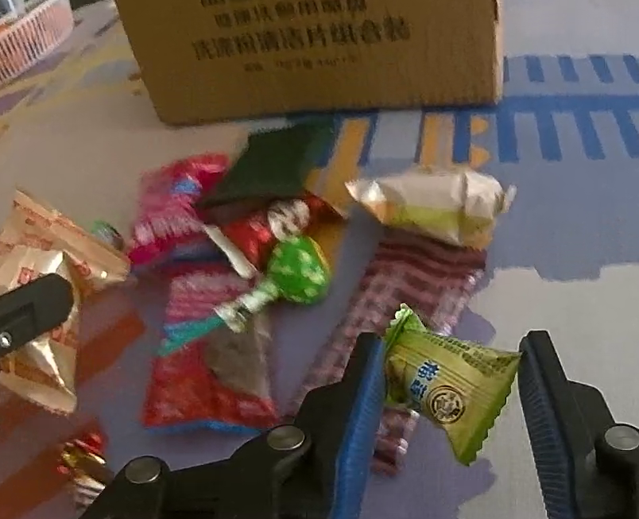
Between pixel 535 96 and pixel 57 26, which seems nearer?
pixel 535 96

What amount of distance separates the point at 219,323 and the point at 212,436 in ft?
0.14

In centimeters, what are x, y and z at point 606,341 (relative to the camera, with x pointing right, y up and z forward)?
(10.1, -3.2, 15.3)

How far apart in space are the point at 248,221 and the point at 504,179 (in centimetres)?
12.0

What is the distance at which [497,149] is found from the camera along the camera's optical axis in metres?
0.23

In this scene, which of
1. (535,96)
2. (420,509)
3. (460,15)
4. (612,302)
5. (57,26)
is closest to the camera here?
(420,509)

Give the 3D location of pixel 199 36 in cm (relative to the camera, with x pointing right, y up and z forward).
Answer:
(-7.7, 12.7, 26.4)

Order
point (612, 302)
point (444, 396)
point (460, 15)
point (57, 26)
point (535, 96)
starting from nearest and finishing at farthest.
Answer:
point (444, 396)
point (612, 302)
point (460, 15)
point (535, 96)
point (57, 26)

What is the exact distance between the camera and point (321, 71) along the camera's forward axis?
265mm

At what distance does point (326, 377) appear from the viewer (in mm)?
170

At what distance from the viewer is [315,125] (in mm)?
263

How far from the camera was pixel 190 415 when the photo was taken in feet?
0.56

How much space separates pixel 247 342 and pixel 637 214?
0.17m

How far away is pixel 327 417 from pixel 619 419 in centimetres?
11.0

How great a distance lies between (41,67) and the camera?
588 mm

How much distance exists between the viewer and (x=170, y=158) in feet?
1.01

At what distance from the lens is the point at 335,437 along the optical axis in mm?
78

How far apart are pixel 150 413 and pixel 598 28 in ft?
1.24

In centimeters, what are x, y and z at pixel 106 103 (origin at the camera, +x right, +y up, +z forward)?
(-20.3, 13.2, 40.5)

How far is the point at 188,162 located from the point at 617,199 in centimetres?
21.2

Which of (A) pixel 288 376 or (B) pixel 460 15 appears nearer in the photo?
(A) pixel 288 376

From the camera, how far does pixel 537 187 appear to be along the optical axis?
0.21 metres

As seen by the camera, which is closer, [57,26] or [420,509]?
[420,509]
